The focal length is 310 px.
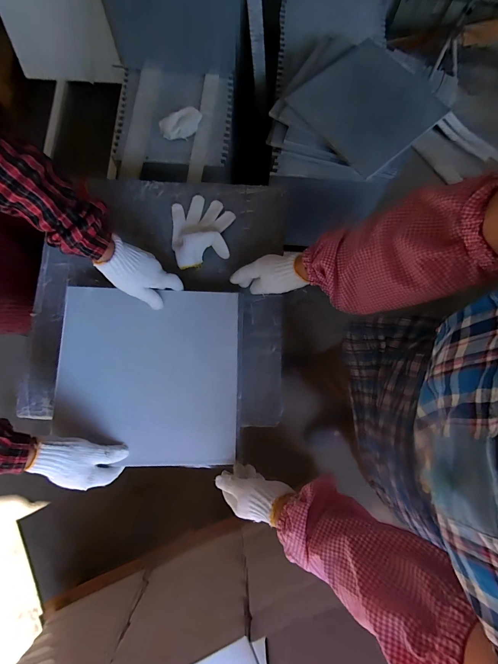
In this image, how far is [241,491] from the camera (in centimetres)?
47.3

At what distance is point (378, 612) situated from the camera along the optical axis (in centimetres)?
28.6

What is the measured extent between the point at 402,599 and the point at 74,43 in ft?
6.69

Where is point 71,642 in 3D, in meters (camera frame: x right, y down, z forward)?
(-0.508, 0.889, 0.880)

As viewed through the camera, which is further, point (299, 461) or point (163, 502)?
point (163, 502)

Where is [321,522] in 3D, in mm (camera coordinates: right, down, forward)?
(90, 236, 380)

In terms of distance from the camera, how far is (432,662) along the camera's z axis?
0.809ft

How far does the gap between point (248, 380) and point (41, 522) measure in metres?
1.22

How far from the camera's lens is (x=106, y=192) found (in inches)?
27.33

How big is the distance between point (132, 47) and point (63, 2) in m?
0.75

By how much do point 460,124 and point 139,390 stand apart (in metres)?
1.94

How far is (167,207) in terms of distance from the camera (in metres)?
0.68

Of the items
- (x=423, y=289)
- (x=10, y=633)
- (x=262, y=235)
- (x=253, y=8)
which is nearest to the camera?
(x=423, y=289)

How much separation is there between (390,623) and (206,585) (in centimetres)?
69.6

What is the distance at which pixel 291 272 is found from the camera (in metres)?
0.49

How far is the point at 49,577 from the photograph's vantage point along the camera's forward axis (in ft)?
3.77

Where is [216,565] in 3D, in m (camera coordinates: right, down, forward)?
(-0.092, 0.655, 0.862)

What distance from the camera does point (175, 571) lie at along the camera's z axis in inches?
35.32

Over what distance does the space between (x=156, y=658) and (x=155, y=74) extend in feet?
4.82

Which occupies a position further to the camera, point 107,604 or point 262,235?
point 107,604

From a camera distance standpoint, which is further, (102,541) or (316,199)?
(102,541)

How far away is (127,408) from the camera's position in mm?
536

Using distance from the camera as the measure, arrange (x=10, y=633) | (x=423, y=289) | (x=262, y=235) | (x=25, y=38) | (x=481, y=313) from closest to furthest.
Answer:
(x=481, y=313)
(x=423, y=289)
(x=262, y=235)
(x=10, y=633)
(x=25, y=38)
